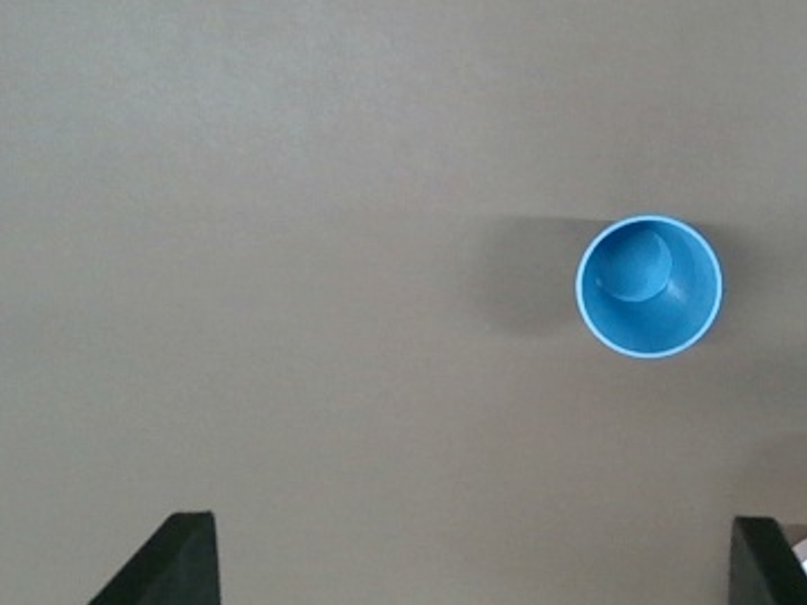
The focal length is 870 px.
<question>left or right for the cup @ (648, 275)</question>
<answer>Right.</answer>
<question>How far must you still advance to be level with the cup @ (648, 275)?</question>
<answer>43.9 cm.</answer>
